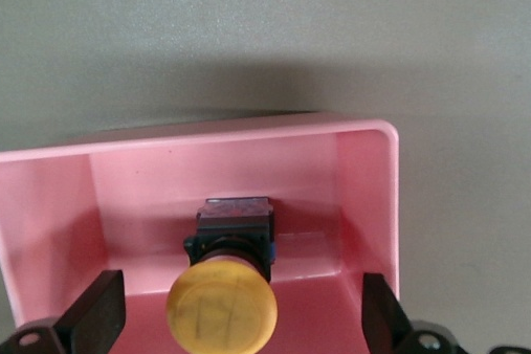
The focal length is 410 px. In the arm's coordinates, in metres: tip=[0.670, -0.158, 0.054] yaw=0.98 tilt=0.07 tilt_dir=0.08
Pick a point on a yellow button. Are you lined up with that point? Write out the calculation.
Yellow button: at (221, 312)
Going straight down, the gripper lands at: (247, 283)
Offset right in the image ≈ -0.009 m
Offset up in the image ≈ 0.004 m
Image right, in the arm's axes = (cos(yaw), sin(yaw)) = (cos(0.98), sin(0.98)) = (0.557, 0.830)
Image up, in the arm's axes = (-sin(yaw), cos(yaw)) = (-0.830, 0.557)
Move = offset right · image right + offset up · image up = -0.009 · (0.557, 0.830) + 0.004 · (-0.830, 0.557) = (-0.008, -0.005) m
New position = tip + move = (0.670, -0.158) + (-0.008, -0.005) = (0.662, -0.163) m
Distance to move = √((-0.008)² + (-0.005)²) = 0.009 m
Lined up (within 0.02 m)? 0.009 < 0.02, so yes
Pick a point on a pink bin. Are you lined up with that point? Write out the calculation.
Pink bin: at (189, 135)
Going straight down, the gripper lands at: (247, 283)
Offset right in the image ≈ -0.020 m
Offset up in the image ≈ 0.062 m
Image right, in the arm's axes = (cos(yaw), sin(yaw)) = (cos(0.98), sin(0.98)) = (0.557, 0.830)
Image up, in the arm's axes = (-sin(yaw), cos(yaw)) = (-0.830, 0.557)
Move = offset right · image right + offset up · image up = -0.020 · (0.557, 0.830) + 0.062 · (-0.830, 0.557) = (-0.063, 0.018) m
New position = tip + move = (0.670, -0.158) + (-0.063, 0.018) = (0.607, -0.140) m
Distance to move = √((-0.063)² + 0.018²) = 0.066 m
Lined up (within 0.02 m)? 0.066 ≥ 0.02, so no
